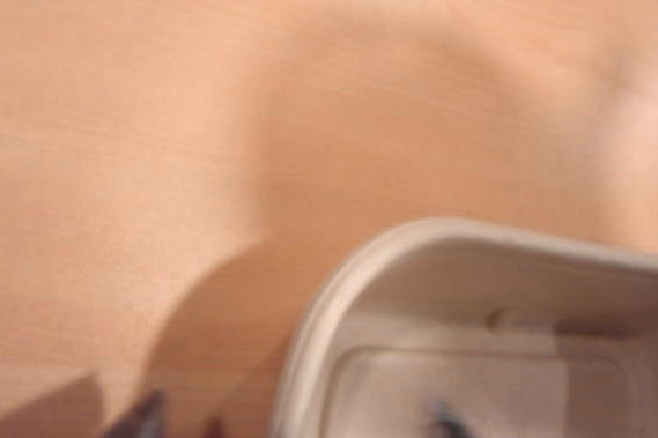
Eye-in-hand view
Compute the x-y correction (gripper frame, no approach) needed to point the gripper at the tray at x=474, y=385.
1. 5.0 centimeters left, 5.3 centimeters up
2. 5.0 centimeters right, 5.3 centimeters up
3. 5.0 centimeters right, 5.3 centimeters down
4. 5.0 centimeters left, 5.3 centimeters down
3.
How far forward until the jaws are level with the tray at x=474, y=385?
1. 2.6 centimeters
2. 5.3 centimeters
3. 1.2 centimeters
2.
